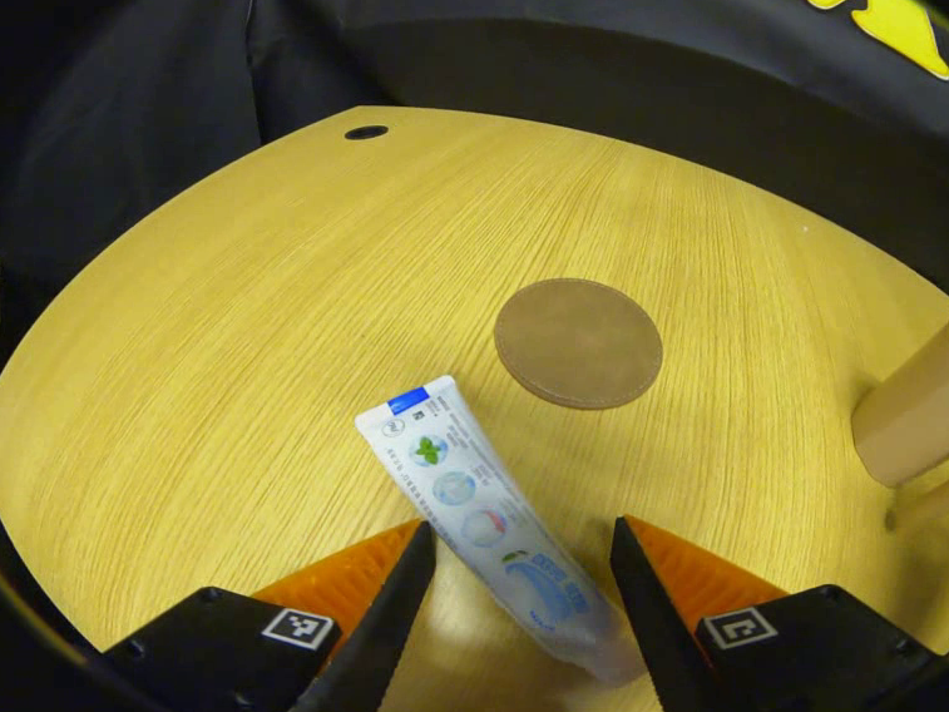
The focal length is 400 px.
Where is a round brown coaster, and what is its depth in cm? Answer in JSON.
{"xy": [577, 334], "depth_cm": 21.9}
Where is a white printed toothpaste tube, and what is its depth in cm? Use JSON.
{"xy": [465, 493], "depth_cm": 13.9}
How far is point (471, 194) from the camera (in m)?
0.308
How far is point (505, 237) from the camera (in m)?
0.272
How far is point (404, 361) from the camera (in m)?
0.199
